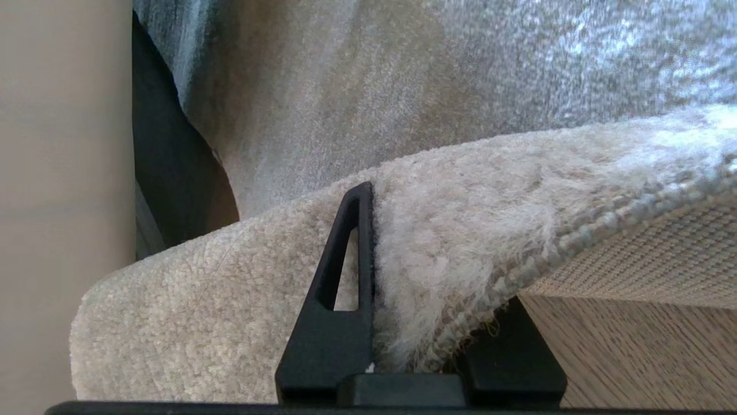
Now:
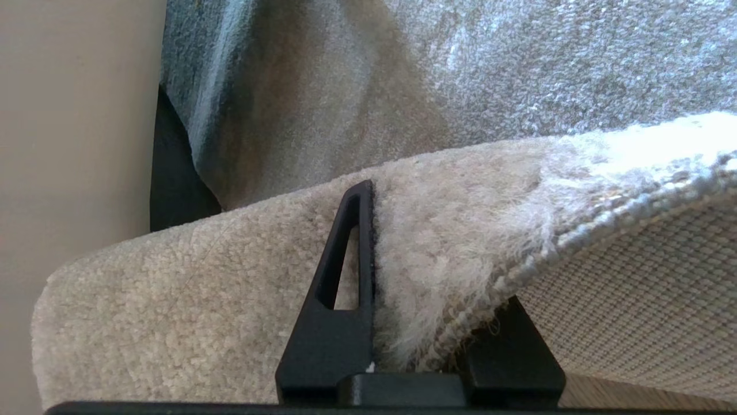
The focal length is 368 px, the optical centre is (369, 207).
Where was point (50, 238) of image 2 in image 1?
[27, 151]
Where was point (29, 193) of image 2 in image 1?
out of view
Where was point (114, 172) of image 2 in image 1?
[91, 82]
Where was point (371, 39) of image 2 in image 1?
out of view
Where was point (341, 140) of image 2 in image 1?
[332, 61]
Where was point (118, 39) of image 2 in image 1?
out of view
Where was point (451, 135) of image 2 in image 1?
[448, 43]
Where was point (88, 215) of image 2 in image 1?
[66, 129]
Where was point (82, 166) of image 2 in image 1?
[54, 70]
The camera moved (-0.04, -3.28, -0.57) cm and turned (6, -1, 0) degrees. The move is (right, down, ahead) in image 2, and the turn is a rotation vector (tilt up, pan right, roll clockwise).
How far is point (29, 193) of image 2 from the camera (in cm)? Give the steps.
Same point in image 1: out of view, so can't triangulate
Depth by eye ≈ 22.4 cm
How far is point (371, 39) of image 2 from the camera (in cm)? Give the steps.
Same point in image 1: out of view, so can't triangulate
Depth by eye ≈ 30.8 cm
